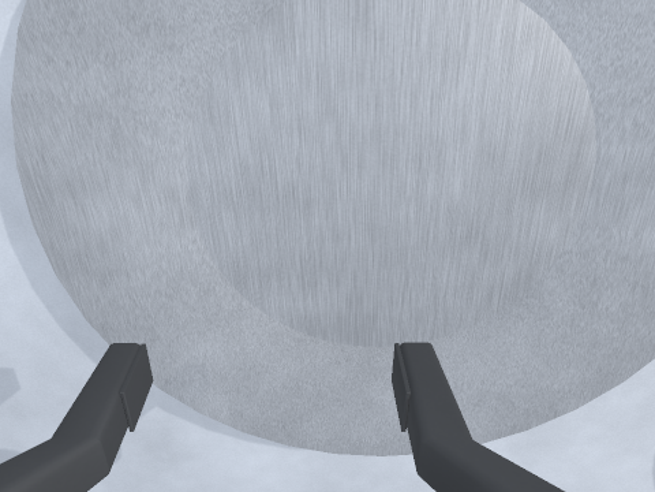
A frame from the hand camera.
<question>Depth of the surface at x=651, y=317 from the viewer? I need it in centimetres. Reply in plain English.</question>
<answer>The range from the camera to the surface at x=651, y=317 is 18.5 cm.</answer>
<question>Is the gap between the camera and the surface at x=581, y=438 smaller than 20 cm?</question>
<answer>no</answer>
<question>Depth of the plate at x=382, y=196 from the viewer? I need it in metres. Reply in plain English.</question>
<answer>The distance from the camera to the plate at x=382, y=196 is 0.172 m.</answer>
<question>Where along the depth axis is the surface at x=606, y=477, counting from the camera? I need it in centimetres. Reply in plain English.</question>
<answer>The camera sees the surface at x=606, y=477 at a depth of 25.2 cm.</answer>
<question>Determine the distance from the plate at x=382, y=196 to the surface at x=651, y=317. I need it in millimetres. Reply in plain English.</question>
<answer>The distance separating the plate at x=382, y=196 and the surface at x=651, y=317 is roughly 106 mm.</answer>
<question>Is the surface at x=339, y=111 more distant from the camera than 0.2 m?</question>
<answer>no</answer>
